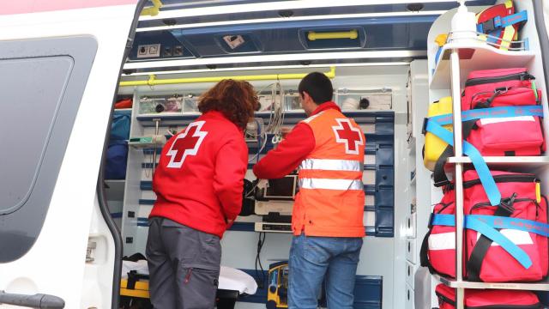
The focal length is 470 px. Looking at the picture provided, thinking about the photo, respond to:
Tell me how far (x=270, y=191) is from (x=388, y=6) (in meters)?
2.23

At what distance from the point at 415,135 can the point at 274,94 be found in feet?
5.58

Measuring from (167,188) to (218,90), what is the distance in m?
0.84

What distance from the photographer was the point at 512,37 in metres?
2.36

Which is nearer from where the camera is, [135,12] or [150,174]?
[135,12]

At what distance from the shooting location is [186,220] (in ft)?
9.46

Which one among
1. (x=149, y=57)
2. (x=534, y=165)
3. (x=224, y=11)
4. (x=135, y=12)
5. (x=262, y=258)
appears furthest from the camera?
(x=262, y=258)

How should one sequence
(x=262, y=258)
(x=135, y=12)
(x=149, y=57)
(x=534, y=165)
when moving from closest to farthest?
1. (x=135, y=12)
2. (x=534, y=165)
3. (x=149, y=57)
4. (x=262, y=258)

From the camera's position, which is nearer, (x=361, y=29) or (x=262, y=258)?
(x=361, y=29)

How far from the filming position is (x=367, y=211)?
15.5 feet

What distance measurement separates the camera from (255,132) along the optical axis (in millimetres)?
5000

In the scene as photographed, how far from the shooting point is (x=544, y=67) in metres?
1.95

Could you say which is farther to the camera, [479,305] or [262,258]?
[262,258]

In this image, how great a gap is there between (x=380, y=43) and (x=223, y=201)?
1.80 meters

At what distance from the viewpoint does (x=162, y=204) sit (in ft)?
9.91

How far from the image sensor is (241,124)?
3434mm

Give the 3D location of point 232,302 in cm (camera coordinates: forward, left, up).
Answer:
(406, 36, -128)

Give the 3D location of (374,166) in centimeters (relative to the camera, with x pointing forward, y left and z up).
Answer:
(480, -102, -12)

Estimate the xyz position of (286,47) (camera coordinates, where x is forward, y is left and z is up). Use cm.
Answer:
(384, -9, 87)

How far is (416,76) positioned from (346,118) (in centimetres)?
80

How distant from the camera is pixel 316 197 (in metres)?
3.36

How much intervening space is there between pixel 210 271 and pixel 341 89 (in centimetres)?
261

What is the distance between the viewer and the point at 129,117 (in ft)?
18.1
